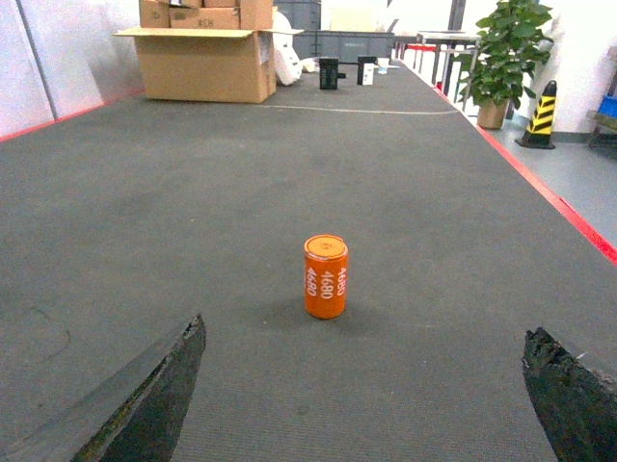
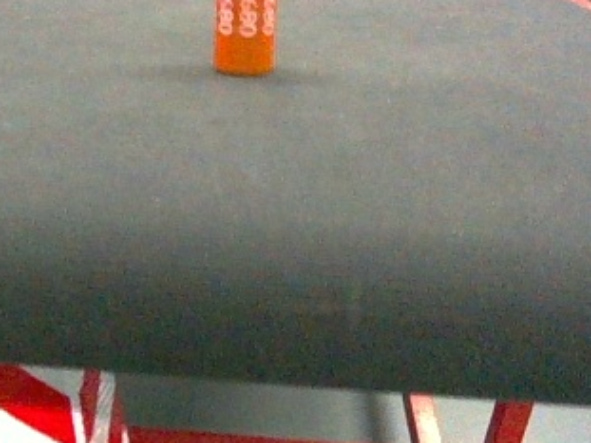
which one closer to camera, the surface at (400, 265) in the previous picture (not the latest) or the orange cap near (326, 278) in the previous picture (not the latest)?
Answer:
orange cap near (326, 278) in the previous picture (not the latest)
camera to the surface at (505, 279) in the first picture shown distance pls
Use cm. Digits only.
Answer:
48.7
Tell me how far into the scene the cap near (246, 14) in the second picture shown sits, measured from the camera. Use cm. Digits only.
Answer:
57.3
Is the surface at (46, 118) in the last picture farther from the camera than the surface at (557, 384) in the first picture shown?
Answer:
yes
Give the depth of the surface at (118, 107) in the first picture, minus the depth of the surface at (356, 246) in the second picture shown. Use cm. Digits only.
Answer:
104.0
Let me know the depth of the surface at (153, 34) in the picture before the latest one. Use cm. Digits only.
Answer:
131.5
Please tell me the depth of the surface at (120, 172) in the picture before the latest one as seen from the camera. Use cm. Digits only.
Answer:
80.7
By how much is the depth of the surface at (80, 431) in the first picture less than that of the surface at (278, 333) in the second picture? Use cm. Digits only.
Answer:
28.4
